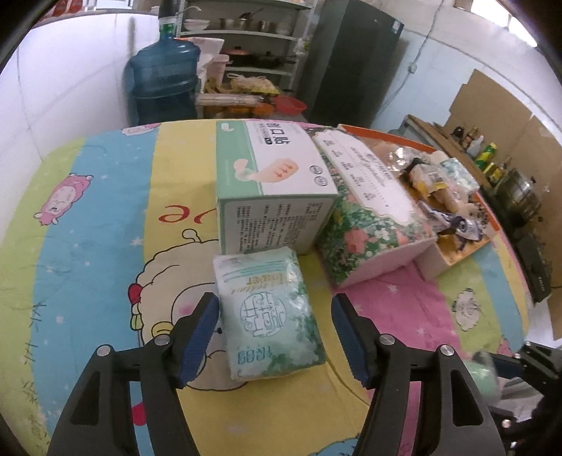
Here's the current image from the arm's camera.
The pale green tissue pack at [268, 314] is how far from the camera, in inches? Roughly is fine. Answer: 4
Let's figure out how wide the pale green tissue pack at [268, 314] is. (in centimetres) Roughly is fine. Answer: 5
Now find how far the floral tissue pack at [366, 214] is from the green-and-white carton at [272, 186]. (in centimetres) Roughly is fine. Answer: 6
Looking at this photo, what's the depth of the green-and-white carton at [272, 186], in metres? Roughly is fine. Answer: 0.11
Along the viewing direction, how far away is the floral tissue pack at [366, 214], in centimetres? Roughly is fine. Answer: 13
